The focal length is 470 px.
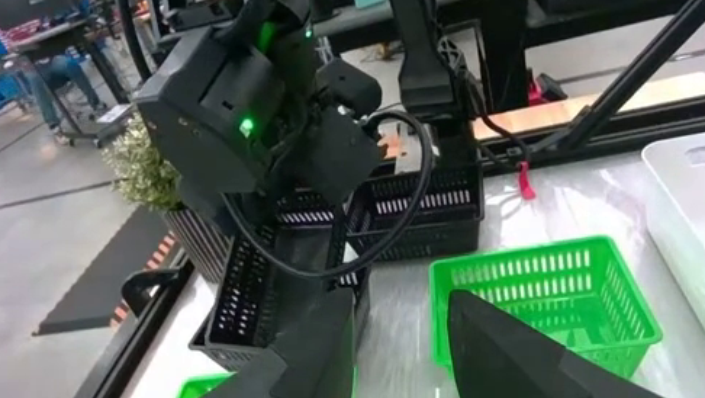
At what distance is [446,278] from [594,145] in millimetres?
283

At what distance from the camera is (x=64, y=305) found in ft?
7.342

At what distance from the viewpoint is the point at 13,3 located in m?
3.628

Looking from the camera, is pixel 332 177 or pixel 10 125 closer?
pixel 332 177

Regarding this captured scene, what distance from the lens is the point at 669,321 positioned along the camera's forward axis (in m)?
0.363

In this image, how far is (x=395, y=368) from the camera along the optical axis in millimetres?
406

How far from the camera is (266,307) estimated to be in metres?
0.497

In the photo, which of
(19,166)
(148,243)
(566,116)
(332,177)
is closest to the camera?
(332,177)

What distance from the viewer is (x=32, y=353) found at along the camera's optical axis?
1997mm

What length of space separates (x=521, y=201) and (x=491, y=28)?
517mm

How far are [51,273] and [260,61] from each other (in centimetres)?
283.1

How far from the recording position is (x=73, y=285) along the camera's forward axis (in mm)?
2370

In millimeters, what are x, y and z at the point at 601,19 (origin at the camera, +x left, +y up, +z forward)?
(-495, 356, 941)

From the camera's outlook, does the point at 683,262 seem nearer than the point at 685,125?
Yes

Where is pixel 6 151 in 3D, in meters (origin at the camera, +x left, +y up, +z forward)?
(3.617, 0.490, 4.950)

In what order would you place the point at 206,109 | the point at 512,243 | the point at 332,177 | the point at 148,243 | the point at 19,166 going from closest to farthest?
the point at 206,109 < the point at 332,177 < the point at 512,243 < the point at 148,243 < the point at 19,166

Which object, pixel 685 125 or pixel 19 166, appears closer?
pixel 685 125

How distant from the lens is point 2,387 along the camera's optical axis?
6.140ft

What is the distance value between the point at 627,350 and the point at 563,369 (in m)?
0.302

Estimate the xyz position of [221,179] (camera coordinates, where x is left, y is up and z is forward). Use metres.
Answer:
(0.074, 0.011, 0.267)

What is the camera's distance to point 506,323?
0.083 m

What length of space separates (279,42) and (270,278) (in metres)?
0.315

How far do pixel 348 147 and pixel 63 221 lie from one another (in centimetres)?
336.2
